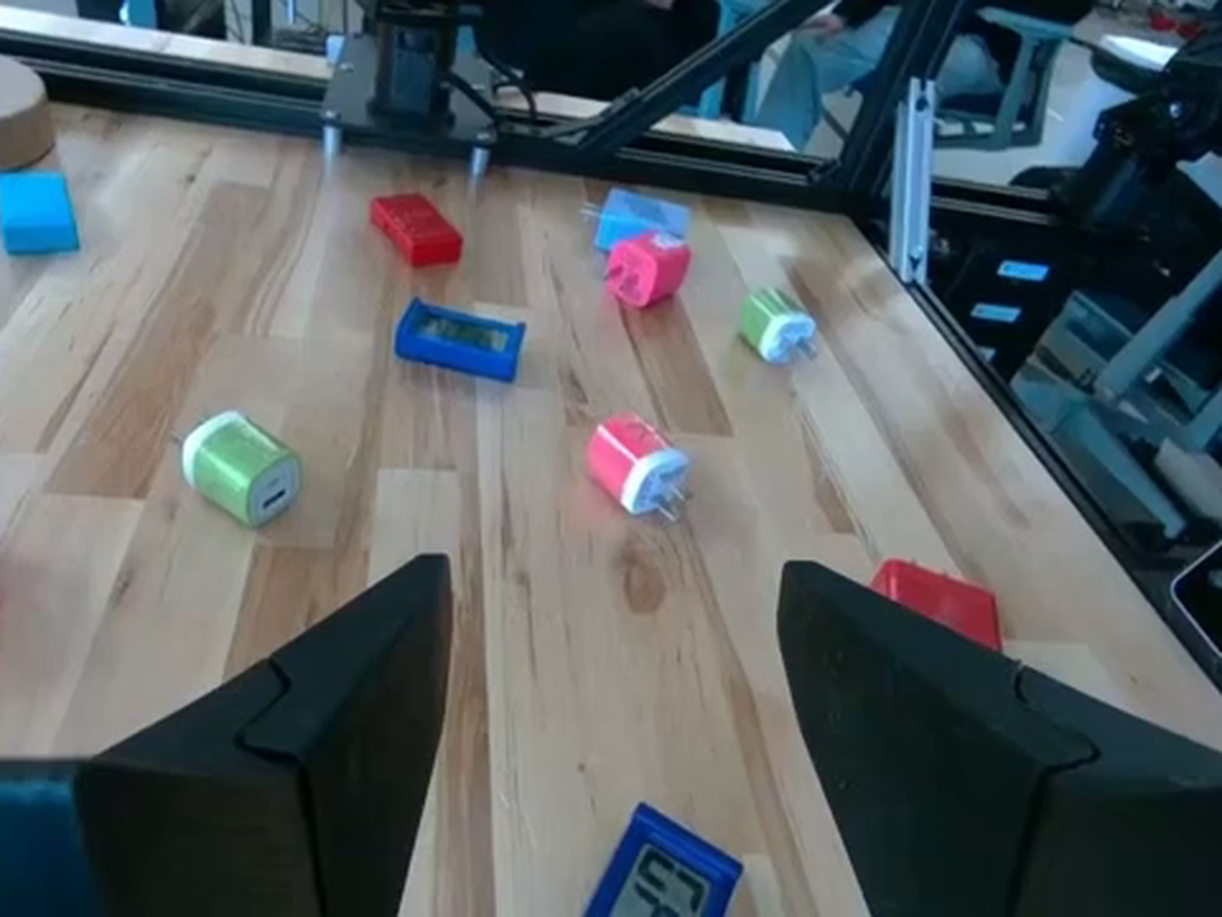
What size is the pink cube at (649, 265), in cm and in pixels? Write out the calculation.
Actual span ≈ 5.4 cm
Opposite edges: (607, 287), (687, 247)
Span in the image = √((687 − 607)² + (287 − 247)²) = 89 px
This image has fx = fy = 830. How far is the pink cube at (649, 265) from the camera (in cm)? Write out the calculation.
Depth = focal length × actual span / span in the image = 830 × 5.4 / 89 = 50.4 cm
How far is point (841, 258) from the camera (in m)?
0.616
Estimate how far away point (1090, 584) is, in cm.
38.6
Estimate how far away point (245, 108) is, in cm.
58.9
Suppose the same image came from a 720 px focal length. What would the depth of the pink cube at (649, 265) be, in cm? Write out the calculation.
Depth = focal length × actual span / span in the image = 720 × 5.4 / 89 = 43.7 cm
